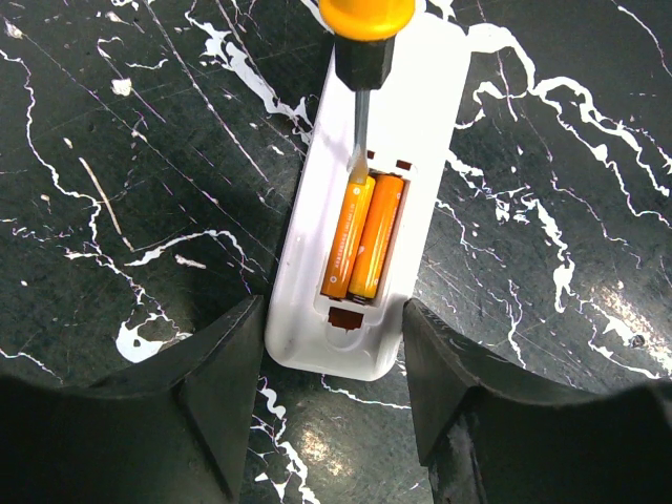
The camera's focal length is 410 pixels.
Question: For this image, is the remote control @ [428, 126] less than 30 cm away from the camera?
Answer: Yes.

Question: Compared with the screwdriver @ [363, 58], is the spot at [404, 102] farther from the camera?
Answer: Yes.

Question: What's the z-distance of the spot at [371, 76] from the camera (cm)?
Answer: 9.7

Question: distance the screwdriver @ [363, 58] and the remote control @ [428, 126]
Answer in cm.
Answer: 5.5

